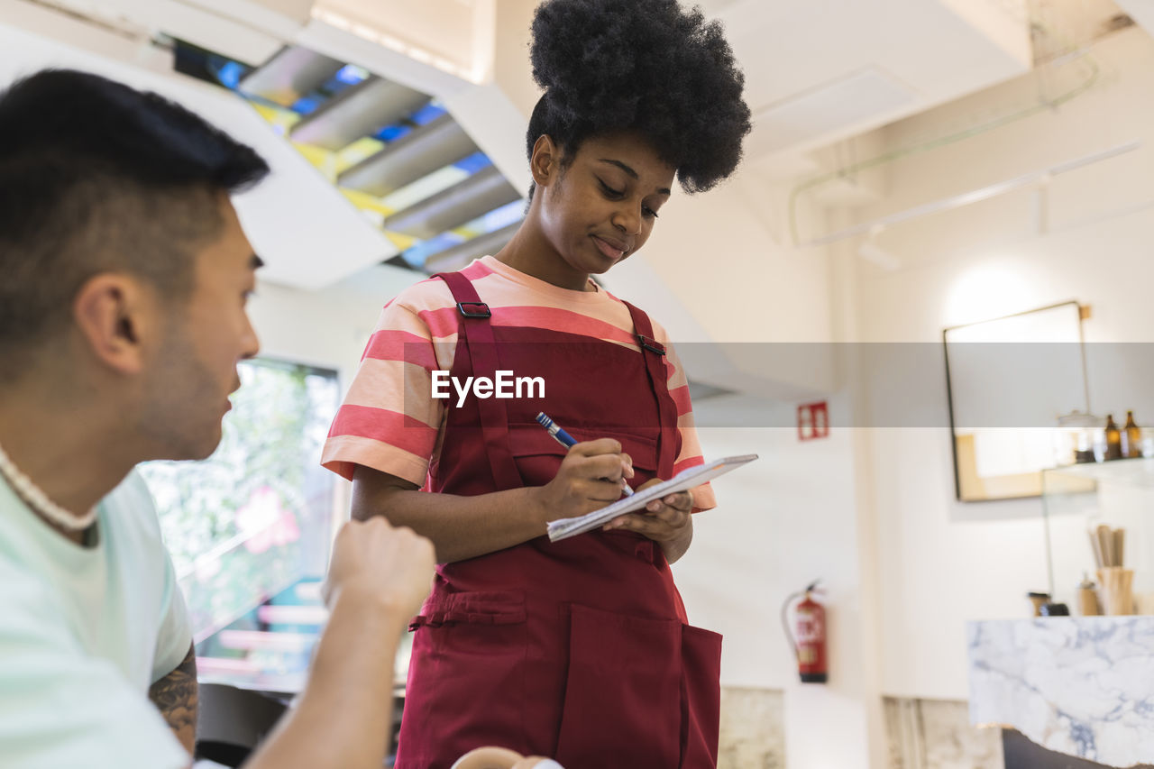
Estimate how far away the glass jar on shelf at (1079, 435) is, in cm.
458.6
